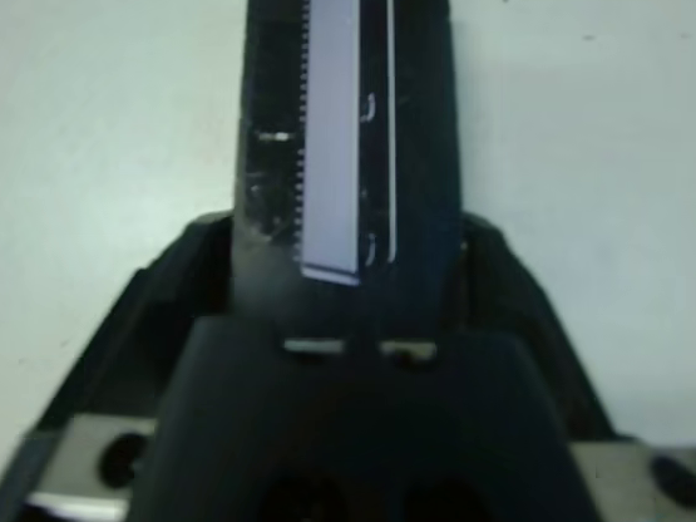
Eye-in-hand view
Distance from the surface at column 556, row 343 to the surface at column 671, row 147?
10.2 cm
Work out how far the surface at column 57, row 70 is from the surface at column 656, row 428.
22.6 cm
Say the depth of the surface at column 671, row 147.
12.6 cm
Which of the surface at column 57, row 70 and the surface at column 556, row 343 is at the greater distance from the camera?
The surface at column 57, row 70
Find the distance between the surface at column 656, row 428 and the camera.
11.2 cm
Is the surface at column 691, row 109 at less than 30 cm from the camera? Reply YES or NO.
YES
